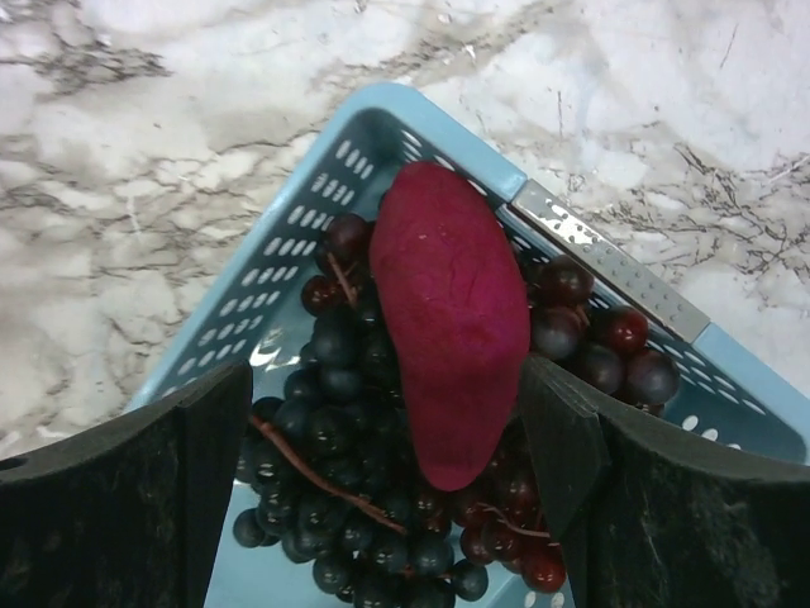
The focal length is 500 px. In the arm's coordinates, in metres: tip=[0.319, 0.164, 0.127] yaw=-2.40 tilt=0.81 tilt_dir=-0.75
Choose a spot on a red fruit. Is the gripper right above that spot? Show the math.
Red fruit: pixel (620, 328)
Going straight down, the gripper lands at: (389, 359)
Error right in the picture ≈ 0.085 m
Error up in the picture ≈ 0.005 m
Picture right, in the arm's axes = (cos(yaw), sin(yaw)) = (cos(-2.40), sin(-2.40)) = (-0.737, -0.675)
Picture up, in the arm's axes = (-sin(yaw), cos(yaw)) = (0.675, -0.737)
Move = error right × picture right + error up × picture up = 0.085 × (-0.737, -0.675) + 0.005 × (0.675, -0.737) = (-0.059, -0.061) m
New position = tip + move = (0.319, 0.164) + (-0.059, -0.061) = (0.260, 0.103) m
Distance to move = √((-0.059)² + (-0.061)²) = 0.085 m
Lined up (within 0.02 m)? 0.085 ≥ 0.02, so no
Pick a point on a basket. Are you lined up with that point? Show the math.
Basket: pixel (729, 383)
Going straight down, the gripper lands at: (389, 359)
Error right in the picture ≈ 0.121 m
Error up in the picture ≈ -0.013 m
Picture right, in the arm's axes = (cos(yaw), sin(yaw)) = (cos(-2.40), sin(-2.40)) = (-0.737, -0.675)
Picture up, in the arm's axes = (-sin(yaw), cos(yaw)) = (0.675, -0.737)
Move = error right × picture right + error up × picture up = 0.121 × (-0.737, -0.675) + (-0.013) × (0.675, -0.737) = (-0.098, -0.072) m
New position = tip + move = (0.319, 0.164) + (-0.098, -0.072) = (0.221, 0.092) m
Distance to move = √((-0.098)² + (-0.072)²) = 0.122 m
Lined up (within 0.02 m)? 0.122 ≥ 0.02, so no
